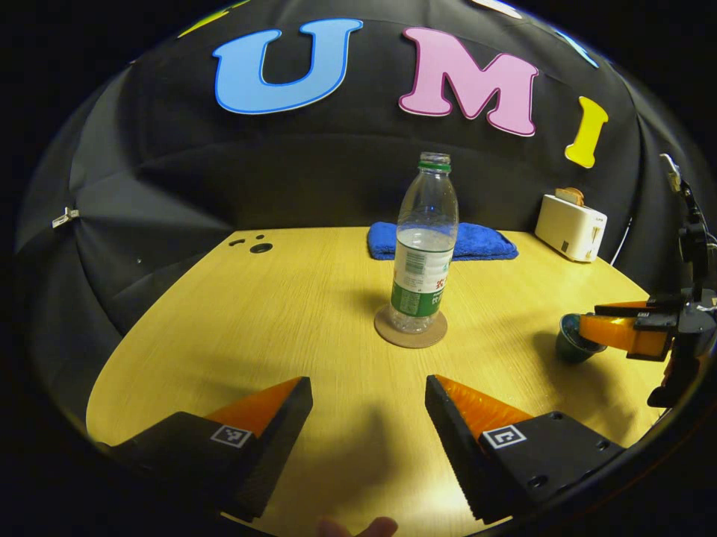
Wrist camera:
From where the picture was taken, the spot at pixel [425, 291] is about 25 cm away.
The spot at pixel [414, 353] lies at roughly 26 cm from the camera.
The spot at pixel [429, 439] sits 15 cm from the camera.
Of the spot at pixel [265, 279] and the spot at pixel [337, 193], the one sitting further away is the spot at pixel [337, 193].
